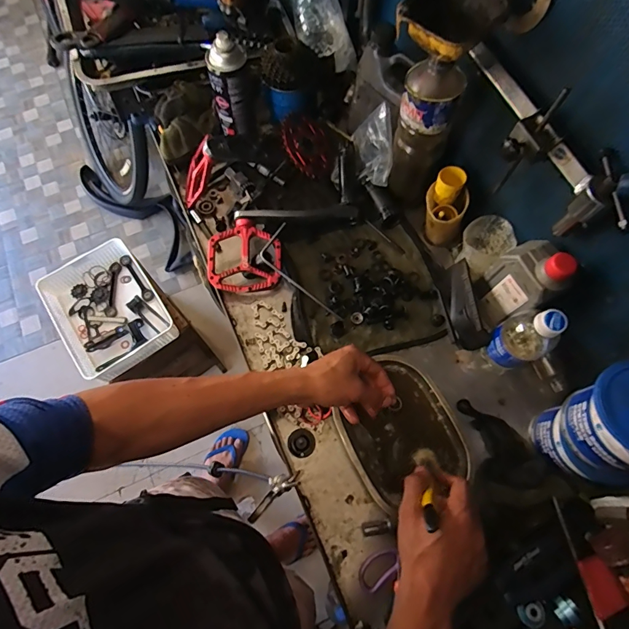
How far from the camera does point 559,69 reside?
0.42 m

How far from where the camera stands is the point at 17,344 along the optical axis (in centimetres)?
149.8

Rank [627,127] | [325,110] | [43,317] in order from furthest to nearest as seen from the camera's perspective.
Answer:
[43,317] > [325,110] > [627,127]

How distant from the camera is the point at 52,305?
1063 millimetres

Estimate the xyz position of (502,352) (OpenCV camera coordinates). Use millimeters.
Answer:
(255, 51, 548)

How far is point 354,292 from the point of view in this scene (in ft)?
2.12

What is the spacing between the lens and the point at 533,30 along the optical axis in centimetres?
43.1

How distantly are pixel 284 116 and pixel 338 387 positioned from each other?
1.633 ft

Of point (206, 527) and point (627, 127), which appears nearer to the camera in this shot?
point (627, 127)

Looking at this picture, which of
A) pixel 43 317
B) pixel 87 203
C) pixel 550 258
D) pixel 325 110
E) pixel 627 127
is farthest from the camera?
pixel 87 203

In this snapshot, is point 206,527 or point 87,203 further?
point 87,203

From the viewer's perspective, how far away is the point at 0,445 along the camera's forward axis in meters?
0.28

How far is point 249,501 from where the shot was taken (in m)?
1.33

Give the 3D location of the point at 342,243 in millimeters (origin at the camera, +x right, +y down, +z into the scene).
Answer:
(47, -119, 681)

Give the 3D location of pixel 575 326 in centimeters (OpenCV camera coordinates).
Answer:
(35.7, 1.6, 55.3)

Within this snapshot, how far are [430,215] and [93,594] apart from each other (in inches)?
23.11

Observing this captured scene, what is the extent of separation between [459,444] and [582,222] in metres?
0.32

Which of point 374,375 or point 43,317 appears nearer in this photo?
point 374,375

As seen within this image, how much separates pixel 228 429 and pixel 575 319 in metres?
1.15

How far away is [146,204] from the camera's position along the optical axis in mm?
1705

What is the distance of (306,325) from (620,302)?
401 millimetres

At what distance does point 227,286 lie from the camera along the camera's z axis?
0.63 metres

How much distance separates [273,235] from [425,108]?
0.902 feet
